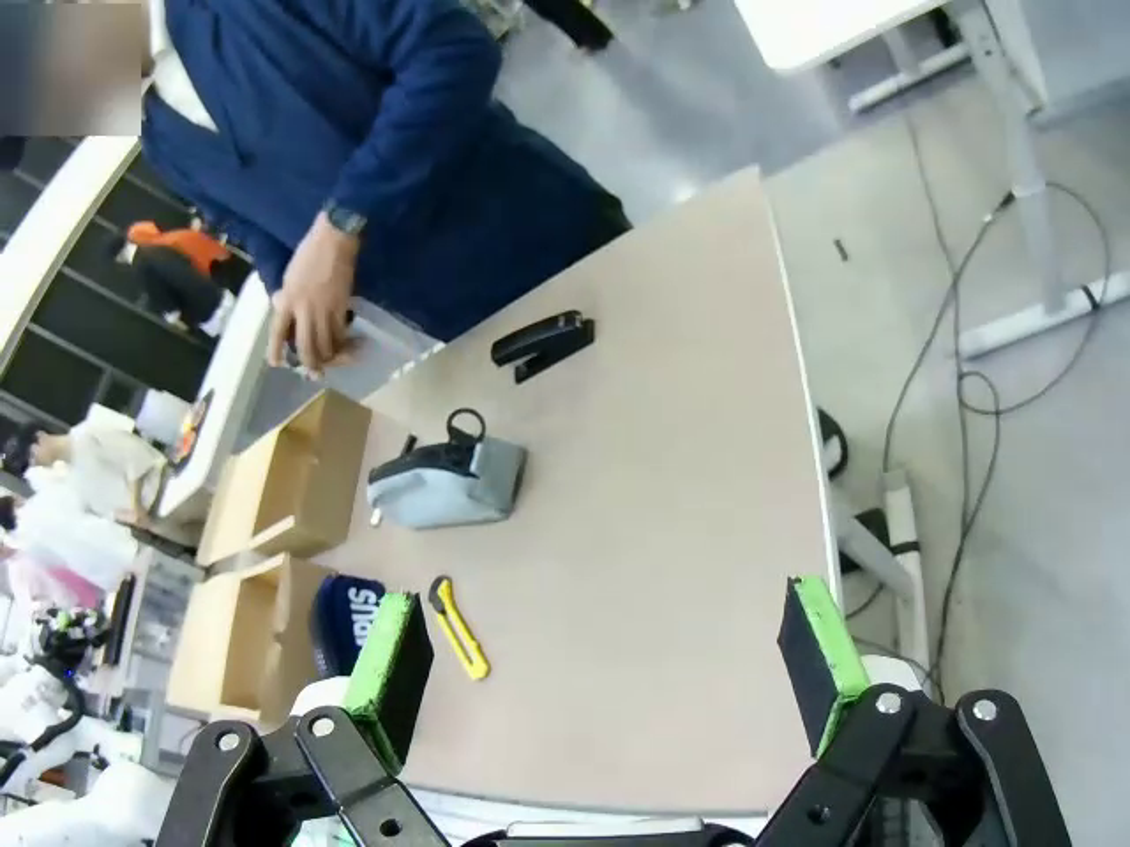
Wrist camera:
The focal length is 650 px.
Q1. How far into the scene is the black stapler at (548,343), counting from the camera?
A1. 69.5 centimeters

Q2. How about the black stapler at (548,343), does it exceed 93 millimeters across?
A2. no

